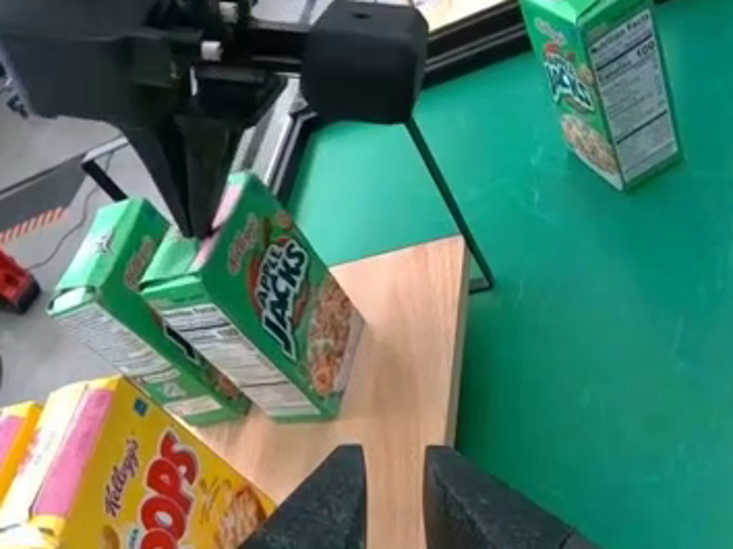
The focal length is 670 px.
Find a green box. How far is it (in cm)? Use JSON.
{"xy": [587, 11], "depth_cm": 33.9}
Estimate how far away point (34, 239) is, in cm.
322.1
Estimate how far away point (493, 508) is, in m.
0.080
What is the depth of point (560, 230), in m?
0.427
